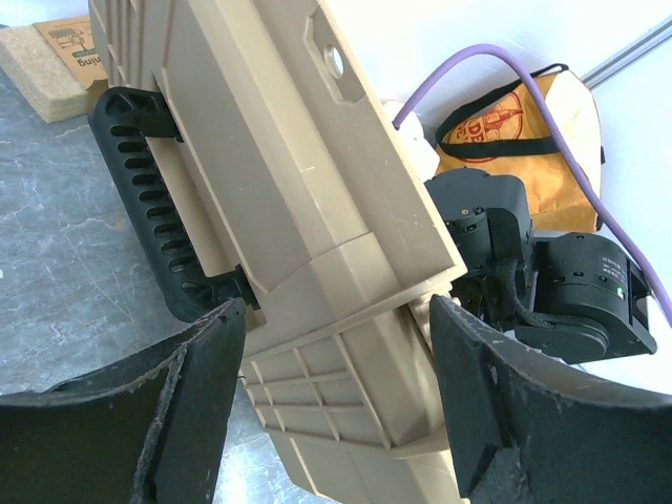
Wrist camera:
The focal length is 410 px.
Tell me the distance from the camera to the black top handle at [147, 210]. Report lengths in inches.
Answer: The black top handle at [147, 210] has a depth from the camera of 8 in.
Give the horizontal offset in the image from the fingertips to the black top handle at [147, 210]. Report lengths in inches.
Answer: Seen from the wrist camera, the black top handle at [147, 210] is offset from the fingertips by 4 in to the left.
